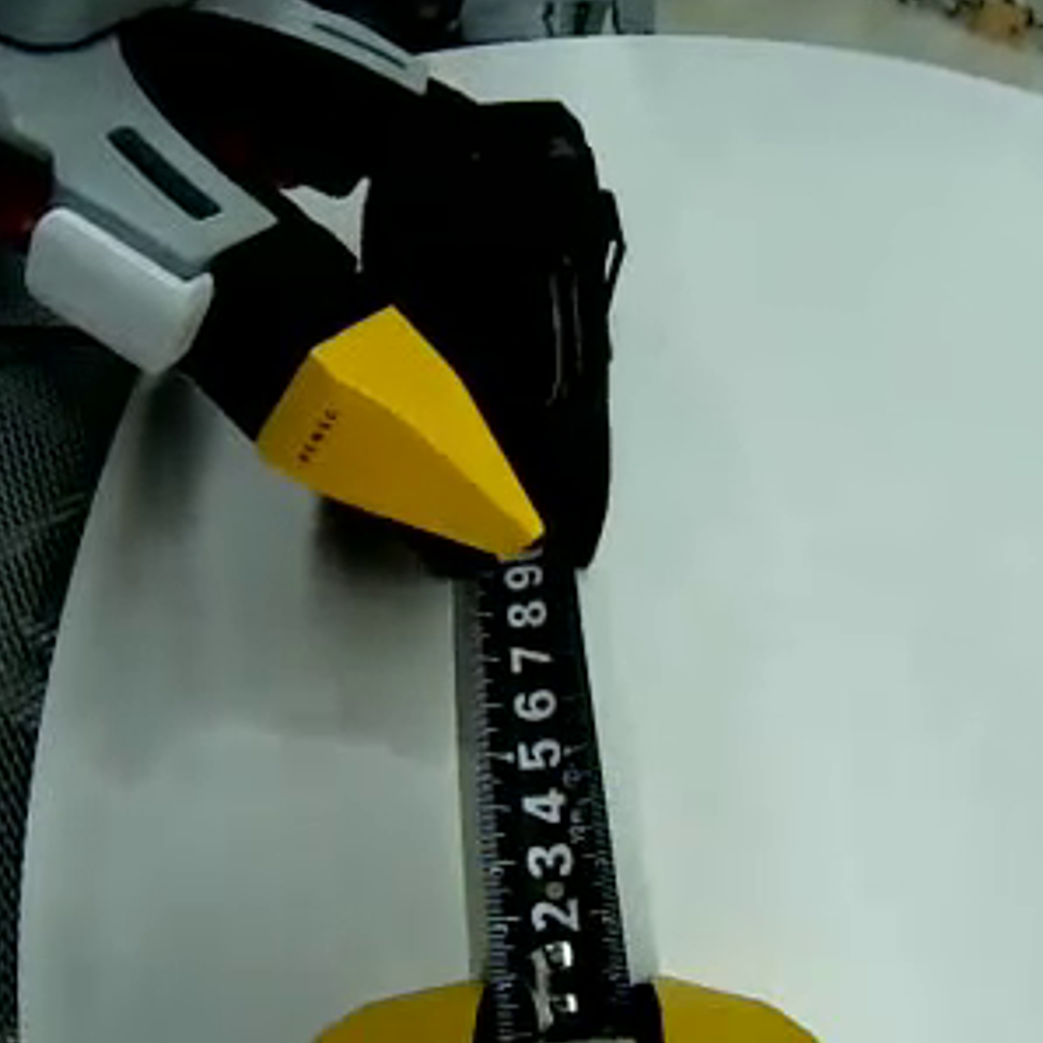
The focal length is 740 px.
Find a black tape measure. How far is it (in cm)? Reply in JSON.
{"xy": [554, 967], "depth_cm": 10.6}
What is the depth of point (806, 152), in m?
0.267
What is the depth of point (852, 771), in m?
0.147
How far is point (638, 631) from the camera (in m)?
0.163
